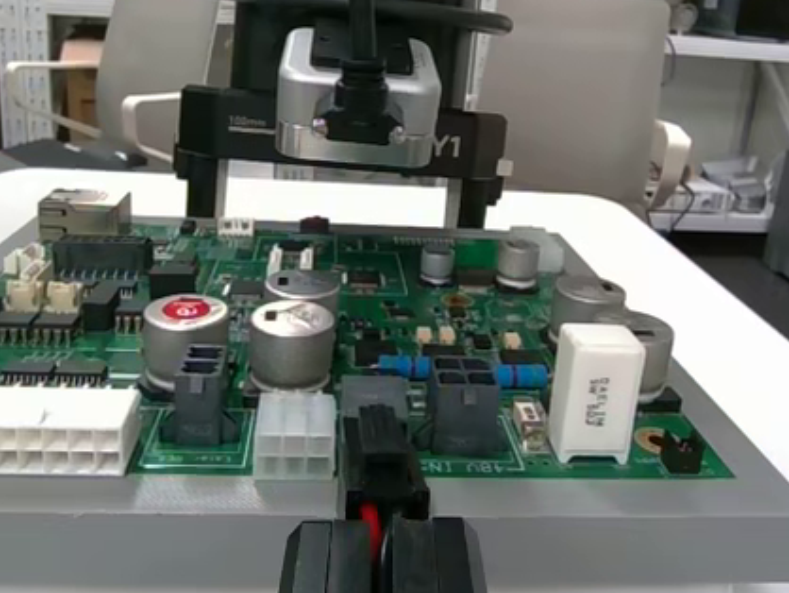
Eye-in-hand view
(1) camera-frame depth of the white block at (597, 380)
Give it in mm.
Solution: 140 mm.
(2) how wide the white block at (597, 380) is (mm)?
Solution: 16 mm.
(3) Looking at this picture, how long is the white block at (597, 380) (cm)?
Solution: 2.5 cm.
